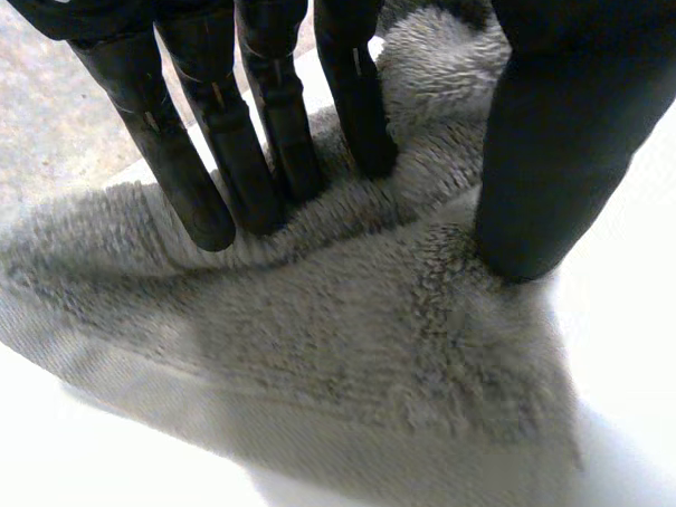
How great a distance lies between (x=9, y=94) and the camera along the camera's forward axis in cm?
45.4

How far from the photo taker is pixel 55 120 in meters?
0.48

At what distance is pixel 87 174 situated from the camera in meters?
0.51

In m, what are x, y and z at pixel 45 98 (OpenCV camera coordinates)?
(-0.314, -0.166, 0.471)

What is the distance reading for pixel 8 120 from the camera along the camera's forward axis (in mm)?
458

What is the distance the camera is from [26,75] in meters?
0.46

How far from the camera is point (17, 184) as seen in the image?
474 millimetres

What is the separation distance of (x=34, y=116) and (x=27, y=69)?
0.152 feet

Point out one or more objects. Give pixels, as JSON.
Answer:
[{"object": "towel", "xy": [373, 359]}]

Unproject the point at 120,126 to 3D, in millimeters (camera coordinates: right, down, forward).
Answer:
(-257, -149, 518)

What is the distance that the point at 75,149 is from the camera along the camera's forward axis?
0.50 meters

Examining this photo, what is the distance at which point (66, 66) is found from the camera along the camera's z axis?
1.560ft

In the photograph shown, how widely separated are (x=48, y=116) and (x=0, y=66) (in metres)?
0.06

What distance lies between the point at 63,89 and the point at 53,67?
0.02 metres
